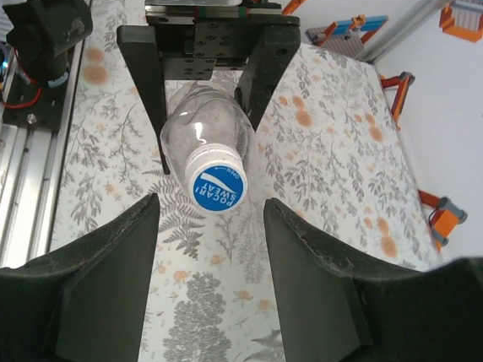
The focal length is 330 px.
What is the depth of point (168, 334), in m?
0.409
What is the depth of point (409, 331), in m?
0.046
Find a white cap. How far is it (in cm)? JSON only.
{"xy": [215, 175], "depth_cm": 15.6}
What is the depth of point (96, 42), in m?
0.559
